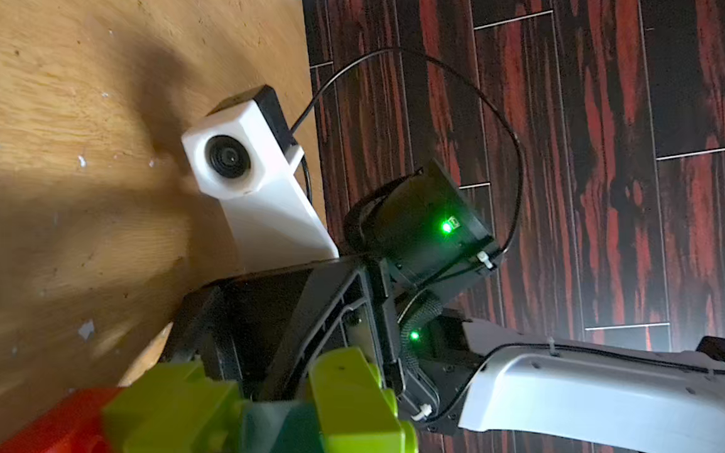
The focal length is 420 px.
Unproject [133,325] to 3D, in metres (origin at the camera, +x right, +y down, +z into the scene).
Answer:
(-0.096, 0.039, 0.161)

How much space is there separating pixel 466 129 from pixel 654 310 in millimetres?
369

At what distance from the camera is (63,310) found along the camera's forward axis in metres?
0.12

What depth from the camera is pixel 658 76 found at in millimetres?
701

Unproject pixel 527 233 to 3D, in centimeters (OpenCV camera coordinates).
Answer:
(24.5, 1.2, 71.3)

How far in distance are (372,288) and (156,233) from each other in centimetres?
10.4

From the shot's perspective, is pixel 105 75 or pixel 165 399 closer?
pixel 165 399

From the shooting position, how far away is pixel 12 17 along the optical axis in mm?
118

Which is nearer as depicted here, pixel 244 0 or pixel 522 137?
pixel 244 0

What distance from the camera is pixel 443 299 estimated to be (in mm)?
259

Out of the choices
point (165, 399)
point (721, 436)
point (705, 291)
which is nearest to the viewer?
point (165, 399)

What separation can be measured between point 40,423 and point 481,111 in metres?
0.70

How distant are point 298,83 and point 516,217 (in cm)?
39.4

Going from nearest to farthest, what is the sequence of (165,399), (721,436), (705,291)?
(165,399) → (721,436) → (705,291)

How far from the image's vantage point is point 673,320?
0.70m

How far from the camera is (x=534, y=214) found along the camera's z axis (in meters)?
0.71

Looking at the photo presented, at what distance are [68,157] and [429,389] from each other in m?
0.23

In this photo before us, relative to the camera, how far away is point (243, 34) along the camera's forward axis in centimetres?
36.0

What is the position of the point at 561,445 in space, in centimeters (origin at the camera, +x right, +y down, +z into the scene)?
(30.5, 32.6, 72.3)

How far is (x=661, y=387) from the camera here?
0.30m

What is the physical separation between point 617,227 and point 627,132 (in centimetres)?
13.1

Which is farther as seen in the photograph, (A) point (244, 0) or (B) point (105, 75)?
(A) point (244, 0)

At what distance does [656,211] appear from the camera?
70.2cm
